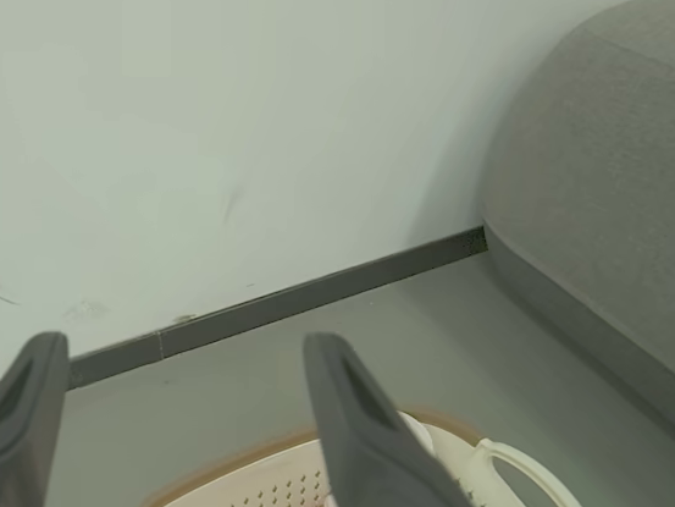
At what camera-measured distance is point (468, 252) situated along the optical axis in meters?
0.88

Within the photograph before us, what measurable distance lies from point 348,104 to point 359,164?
8.0 centimetres

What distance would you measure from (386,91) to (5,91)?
1.222 ft

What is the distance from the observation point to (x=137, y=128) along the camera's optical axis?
20.25 inches

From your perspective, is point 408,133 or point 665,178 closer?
point 665,178

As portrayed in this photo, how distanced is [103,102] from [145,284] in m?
0.22

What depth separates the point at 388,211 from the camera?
2.482 ft

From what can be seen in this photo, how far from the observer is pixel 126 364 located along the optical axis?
2.190ft

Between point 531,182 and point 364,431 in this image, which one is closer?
point 364,431

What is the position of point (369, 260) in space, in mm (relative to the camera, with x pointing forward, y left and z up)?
(794, -41, -10)

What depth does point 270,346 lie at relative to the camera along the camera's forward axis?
0.72 m

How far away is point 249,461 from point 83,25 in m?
0.36

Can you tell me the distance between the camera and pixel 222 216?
0.63 metres

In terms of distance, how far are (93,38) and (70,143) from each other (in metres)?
0.09

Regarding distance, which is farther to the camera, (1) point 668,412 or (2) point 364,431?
(1) point 668,412

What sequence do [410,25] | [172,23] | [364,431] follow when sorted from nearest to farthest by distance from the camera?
[364,431] < [172,23] < [410,25]

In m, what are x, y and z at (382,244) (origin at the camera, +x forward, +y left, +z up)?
(0.789, -0.057, 0.010)

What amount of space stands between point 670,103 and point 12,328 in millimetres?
635

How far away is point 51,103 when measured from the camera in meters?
0.46

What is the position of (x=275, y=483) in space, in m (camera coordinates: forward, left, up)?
(0.460, 0.046, -0.179)

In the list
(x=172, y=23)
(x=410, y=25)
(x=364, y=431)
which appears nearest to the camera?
(x=364, y=431)

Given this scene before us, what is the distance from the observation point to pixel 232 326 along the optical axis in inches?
28.48

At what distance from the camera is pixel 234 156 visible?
1.930 feet
